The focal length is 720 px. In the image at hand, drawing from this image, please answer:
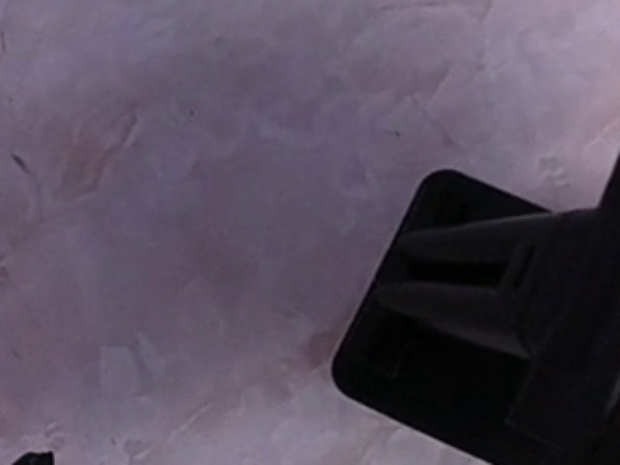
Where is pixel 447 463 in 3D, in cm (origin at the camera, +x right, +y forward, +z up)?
(3.7, 18.9, -6.5)

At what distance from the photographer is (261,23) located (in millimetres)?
233

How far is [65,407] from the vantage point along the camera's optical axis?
0.212m

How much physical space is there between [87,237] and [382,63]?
11.0 cm

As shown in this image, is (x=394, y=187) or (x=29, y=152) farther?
(x=29, y=152)

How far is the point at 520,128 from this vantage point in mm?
208

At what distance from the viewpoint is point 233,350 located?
0.207 meters

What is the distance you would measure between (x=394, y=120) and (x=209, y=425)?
0.352ft

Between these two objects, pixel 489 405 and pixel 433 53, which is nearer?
pixel 489 405

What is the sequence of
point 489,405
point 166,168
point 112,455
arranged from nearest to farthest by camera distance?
point 489,405 < point 112,455 < point 166,168

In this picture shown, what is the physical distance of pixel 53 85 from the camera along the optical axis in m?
0.242

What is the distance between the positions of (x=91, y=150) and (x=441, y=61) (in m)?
0.119

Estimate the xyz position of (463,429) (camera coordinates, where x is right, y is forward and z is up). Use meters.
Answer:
(0.039, 0.181, -0.052)

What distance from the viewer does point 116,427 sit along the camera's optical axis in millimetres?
208

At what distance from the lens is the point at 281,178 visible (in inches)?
8.56

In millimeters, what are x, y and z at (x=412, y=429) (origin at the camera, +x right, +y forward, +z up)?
(28, 193, -55)

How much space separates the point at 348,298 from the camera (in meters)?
0.205

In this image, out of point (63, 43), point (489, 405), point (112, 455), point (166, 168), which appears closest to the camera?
point (489, 405)

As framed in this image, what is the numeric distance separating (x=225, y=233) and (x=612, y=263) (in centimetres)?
14.5

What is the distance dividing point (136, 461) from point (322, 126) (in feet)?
0.386

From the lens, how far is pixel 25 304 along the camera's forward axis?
0.732ft

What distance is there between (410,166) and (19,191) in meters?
0.133

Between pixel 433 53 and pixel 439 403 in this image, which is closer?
pixel 439 403
